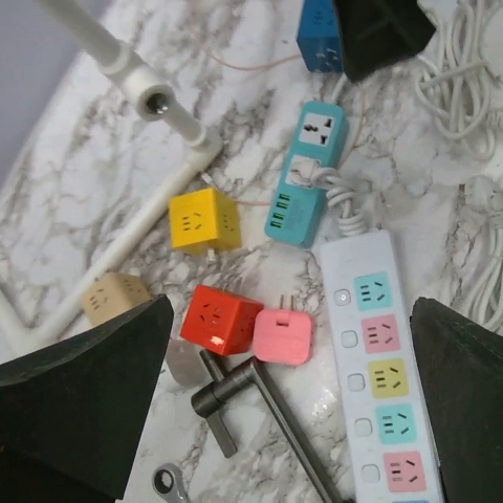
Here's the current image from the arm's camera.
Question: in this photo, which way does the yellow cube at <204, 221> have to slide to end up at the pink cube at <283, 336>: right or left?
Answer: right

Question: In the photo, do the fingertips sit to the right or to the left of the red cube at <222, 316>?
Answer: right

